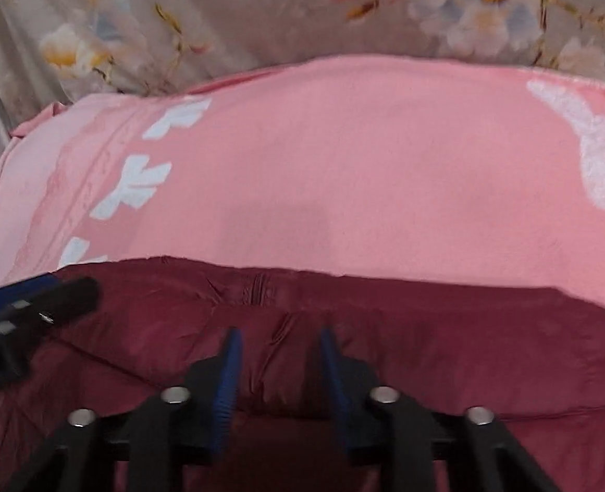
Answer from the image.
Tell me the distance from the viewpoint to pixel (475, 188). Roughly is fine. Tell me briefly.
The z-distance from the camera to pixel (475, 188) is 0.25 m.
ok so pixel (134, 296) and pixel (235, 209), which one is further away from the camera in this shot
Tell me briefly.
Checking pixel (134, 296) against pixel (235, 209), the farther from the camera turns out to be pixel (235, 209).
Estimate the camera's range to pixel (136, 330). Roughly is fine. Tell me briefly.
The depth of pixel (136, 330) is 0.17 m.
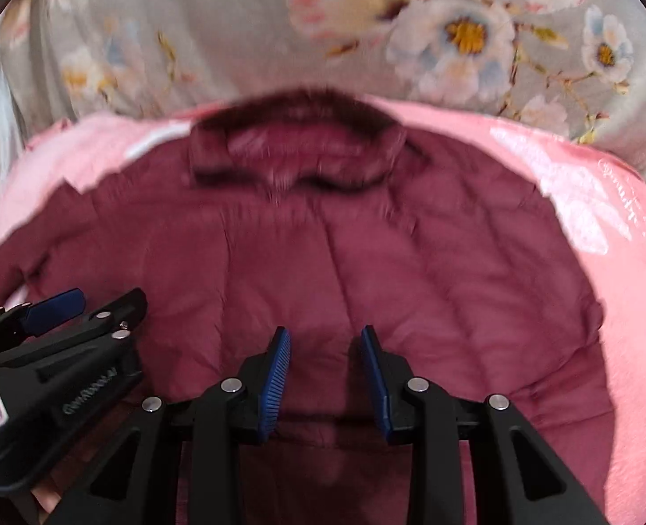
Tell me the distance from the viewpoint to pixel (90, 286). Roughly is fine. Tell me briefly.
The z-distance from the camera to pixel (90, 286) is 0.16 m.
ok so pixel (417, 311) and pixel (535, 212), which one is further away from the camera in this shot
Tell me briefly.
Checking pixel (417, 311) against pixel (535, 212), the farther from the camera turns out to be pixel (535, 212).
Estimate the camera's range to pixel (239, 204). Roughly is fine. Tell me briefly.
The depth of pixel (239, 204) is 0.22 m.
